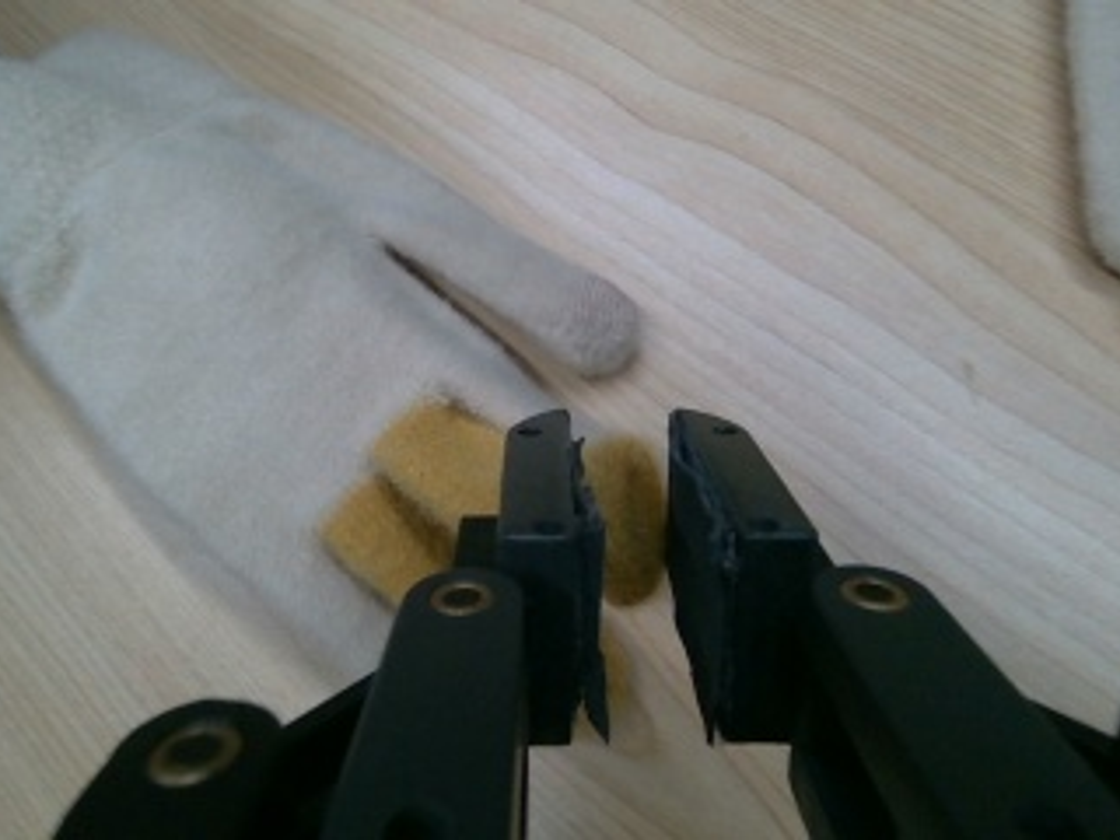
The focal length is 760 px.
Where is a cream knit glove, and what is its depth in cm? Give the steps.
Location: (197, 236)
Edge pixels: (91, 429), (340, 131)
Apparent span = sqrt((340 - 91)^2 + (429 - 131)^2) = 388 px
True span: about 8.8 cm
Distance = focal length * true span / apparent span = 760 * 8.8 / 388 = 17.2 cm
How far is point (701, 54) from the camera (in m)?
0.195
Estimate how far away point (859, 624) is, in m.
0.065
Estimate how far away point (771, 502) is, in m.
0.079
